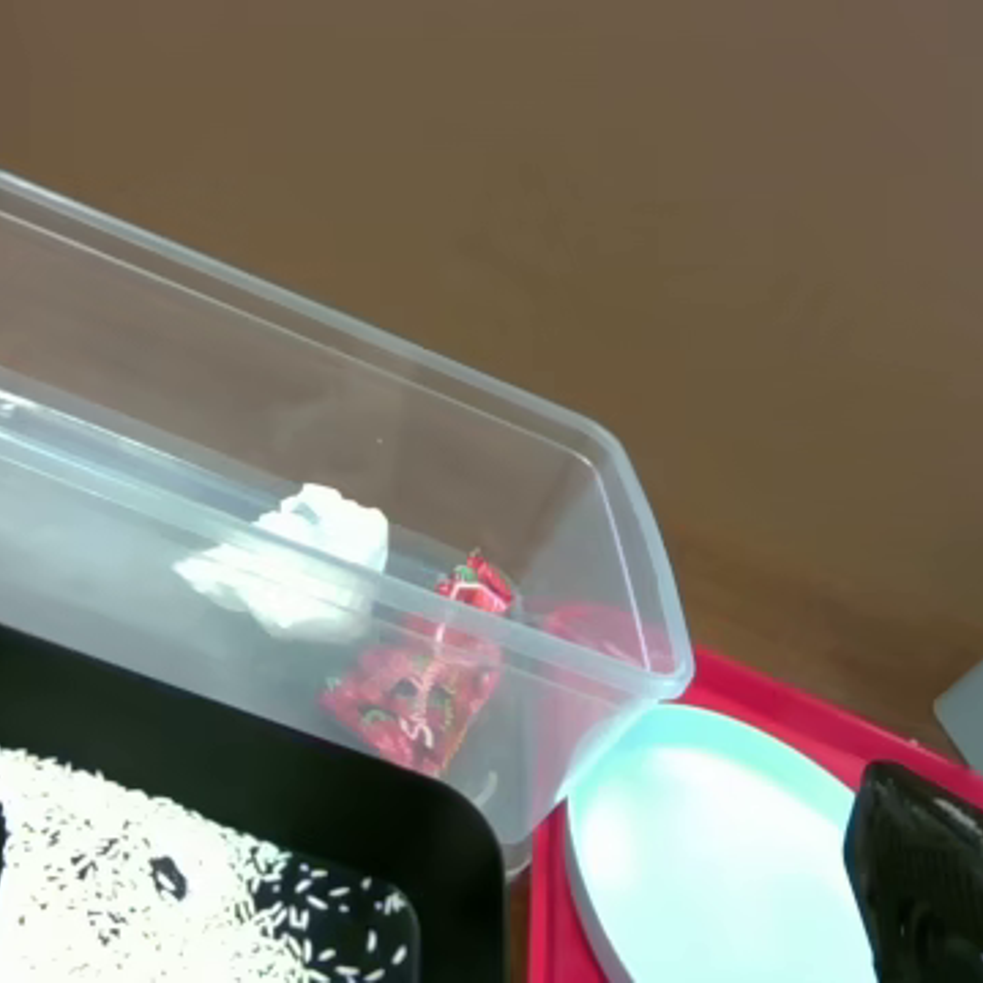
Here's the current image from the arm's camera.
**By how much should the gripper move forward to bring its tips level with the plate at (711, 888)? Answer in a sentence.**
For the fingertips to be even with the plate at (711, 888), the arm must advance 169 millimetres.

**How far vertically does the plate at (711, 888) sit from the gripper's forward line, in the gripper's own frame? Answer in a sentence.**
In the end effector frame, the vertical misalignment between the approach axis and the plate at (711, 888) is 216 millimetres down.

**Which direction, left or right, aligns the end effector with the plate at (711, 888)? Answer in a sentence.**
Relative to the gripper, the plate at (711, 888) is on the right.

